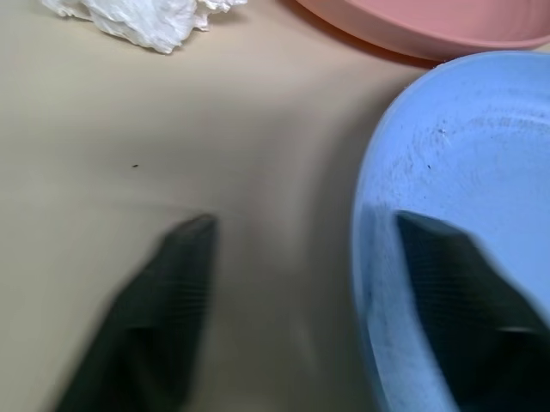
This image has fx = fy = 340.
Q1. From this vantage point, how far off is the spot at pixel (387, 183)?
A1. 11.2 cm.

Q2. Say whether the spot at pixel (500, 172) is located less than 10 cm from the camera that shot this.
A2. No.

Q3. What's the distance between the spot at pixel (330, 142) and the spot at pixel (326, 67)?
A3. 3.9 cm.

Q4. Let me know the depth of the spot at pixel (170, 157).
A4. 11.4 cm.

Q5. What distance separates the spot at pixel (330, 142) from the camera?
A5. 13.2 cm.

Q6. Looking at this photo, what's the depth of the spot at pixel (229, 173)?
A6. 11.6 cm.

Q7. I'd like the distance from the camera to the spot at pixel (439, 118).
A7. 12.8 cm.

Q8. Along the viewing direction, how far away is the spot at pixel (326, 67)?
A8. 14.7 cm.

